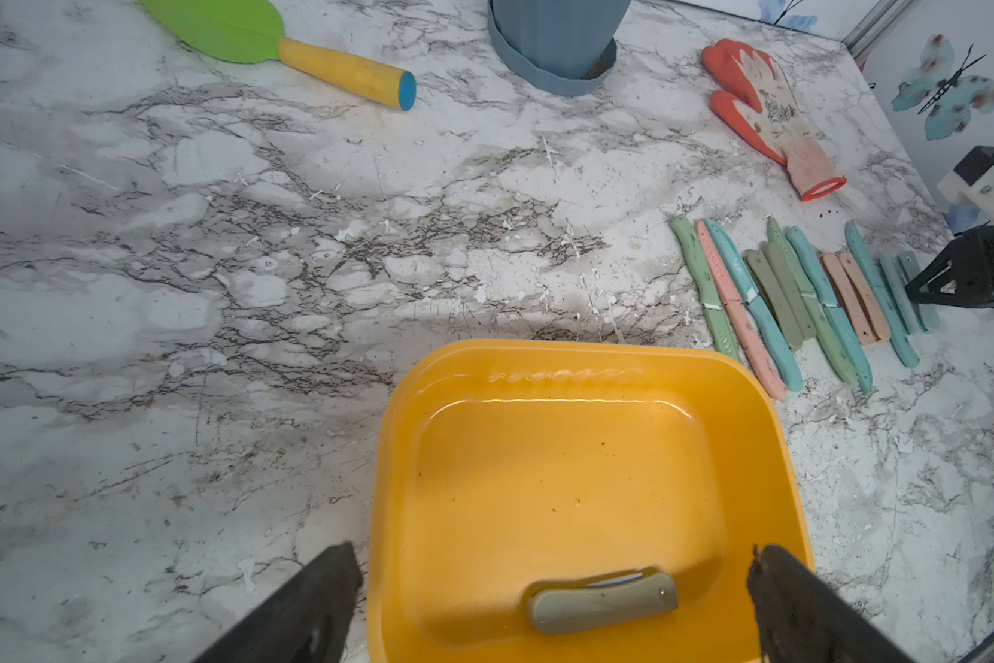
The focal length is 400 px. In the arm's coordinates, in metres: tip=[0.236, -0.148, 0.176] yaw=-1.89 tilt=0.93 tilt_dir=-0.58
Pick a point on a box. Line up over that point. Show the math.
Box: at (557, 453)
Spot straight below the gripper: (455, 540)
Gap right in the image ≈ 0.064 m
Gap up in the image ≈ 0.049 m
Image right, in the arm's axes = (cos(yaw), sin(yaw)) = (cos(-1.89), sin(-1.89)) = (-0.314, -0.949)
Image up, in the arm's axes = (-sin(yaw), cos(yaw)) = (0.949, -0.314)
Move = gap right × image right + gap up × image up = 0.064 × (-0.314, -0.949) + 0.049 × (0.949, -0.314) = (0.026, -0.076) m
New position = tip + move = (0.236, -0.148) + (0.026, -0.076) = (0.262, -0.224) m
Distance to move = √(0.026² + (-0.076)²) = 0.080 m
Lined up to begin with (within 0.02 m)? 0.080 ≥ 0.02, so no
